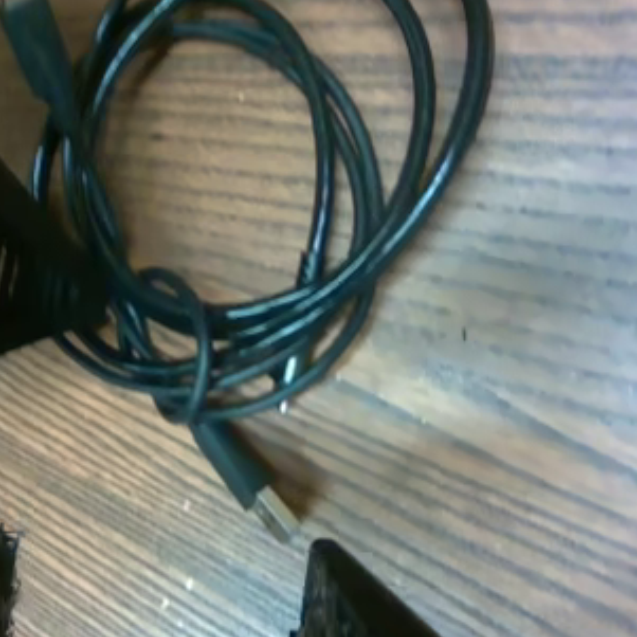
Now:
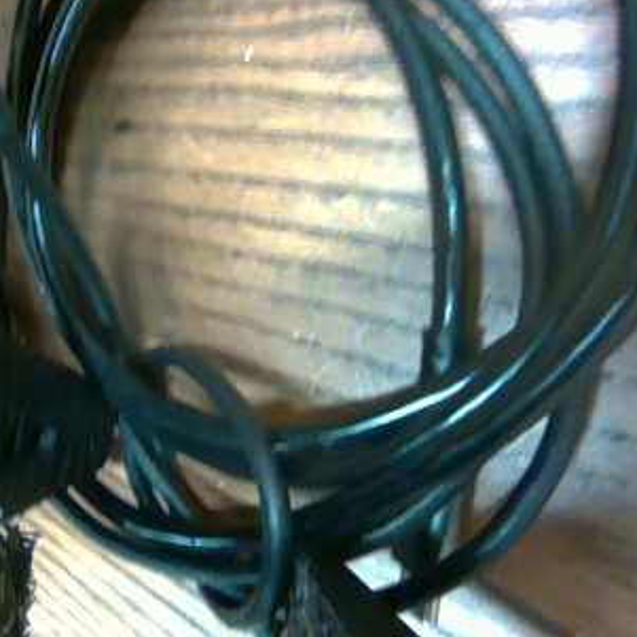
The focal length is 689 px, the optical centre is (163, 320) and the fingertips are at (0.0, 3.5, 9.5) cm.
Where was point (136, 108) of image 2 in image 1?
[166, 126]
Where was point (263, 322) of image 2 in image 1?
[242, 257]
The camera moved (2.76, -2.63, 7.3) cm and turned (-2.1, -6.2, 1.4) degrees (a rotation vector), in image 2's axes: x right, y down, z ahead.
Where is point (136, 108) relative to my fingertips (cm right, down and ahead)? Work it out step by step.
In image 1: (166, 126)
Lens distortion: small
Corrected for the turn = (166, 126) rotated by (2.1, 6.2, -1.4) degrees = (236, 96)
Parallax in x = 236 - 136 = 100 px
Pixels from centre = 236 - 163 = 73 px
Depth = (focal length · move right - pixels from centre · move ahead) / parallax = (689 · 2.76 - 73 · 7.3) / 100 = (1901.64 - 532.9) / 100 = 1368.74 / 100 = 13.7 cm
Right of the camera = (x - centre x) · depth / focal length = (136 - 163) · 13.7 / 689 = -0.5 cm
Down from the camera = (y - centre y) · depth / focal length = (108 - 320) · 13.7 / 689 = -4.2 cm
Offset = (right, down, depth) - fingertips = (-0.5, -4.2, 13.7) - (0.0, 3.5, 9.5) = (-0.5, -7.7, 4.2) cm
Is that point where the fingertips would close? no
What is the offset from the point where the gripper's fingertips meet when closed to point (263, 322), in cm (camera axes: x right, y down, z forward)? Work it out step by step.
In image 1: (242, 257)
Lens distortion: small
Corrected for the turn = (242, 257) rotated by (2.1, 6.2, -1.4) degrees = (317, 227)
Parallax in y = 227 - 322 = -95 px
Pixels from centre = 227 - 320 = -93 px
Depth = (focal length · move down - pixels from centre · move ahead) / parallax = (689 · (-2.63) - (-93) · 7.3) / (-95) = (-1812.07 - (-678.9)) / (-95) = -1133.17 / (-95) = 11.9 cm
Right of the camera = (x - centre x) · depth / focal length = (263 - 163) · 11.9 / 689 = 1.7 cm
Down from the camera = (y - centre y) · depth / focal length = (322 - 320) · 11.9 / 689 = 0.0 cm
Offset = (right, down, depth) - fingertips = (1.7, 0.0, 11.9) - (0.0, 3.5, 9.5) = (1.7, -3.5, 2.4) cm
Is that point where the fingertips would close? no
